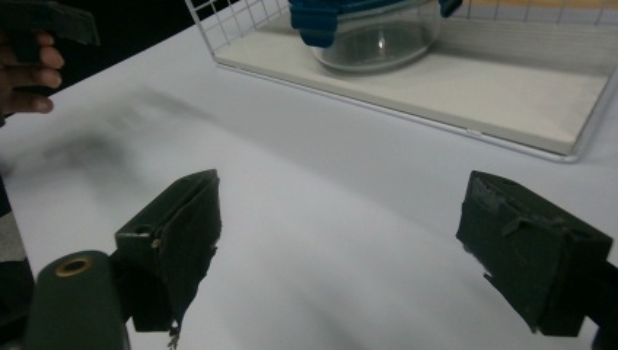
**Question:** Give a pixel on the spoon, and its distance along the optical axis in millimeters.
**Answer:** No spoon visible

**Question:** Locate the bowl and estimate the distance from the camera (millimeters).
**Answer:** 372,25, 250 millimetres

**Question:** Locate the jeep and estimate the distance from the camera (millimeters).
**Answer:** Jeep not visible

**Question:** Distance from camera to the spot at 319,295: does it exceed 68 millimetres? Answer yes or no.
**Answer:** Yes

